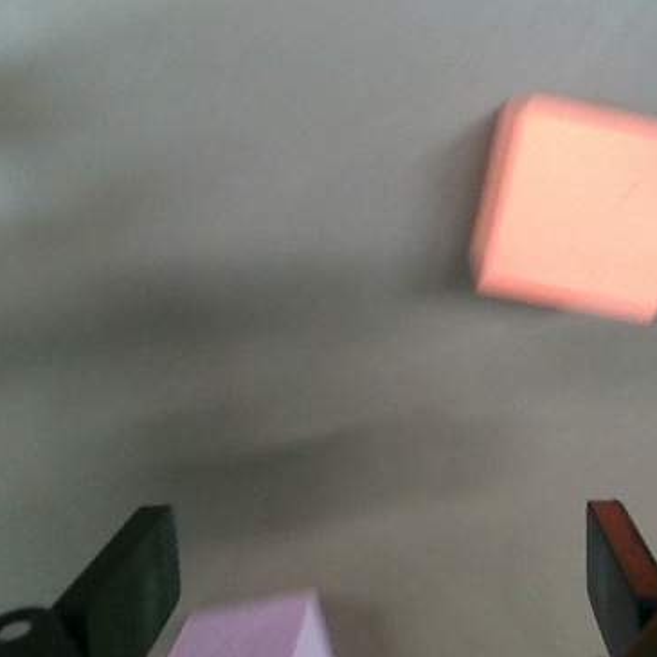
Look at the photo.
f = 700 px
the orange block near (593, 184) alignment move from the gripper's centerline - 6 cm to the right and 8 cm up
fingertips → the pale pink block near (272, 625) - 18 cm
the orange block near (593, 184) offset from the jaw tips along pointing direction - 6 cm
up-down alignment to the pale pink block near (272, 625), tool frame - 12 cm down
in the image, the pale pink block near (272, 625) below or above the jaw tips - below
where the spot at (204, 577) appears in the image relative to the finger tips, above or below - below
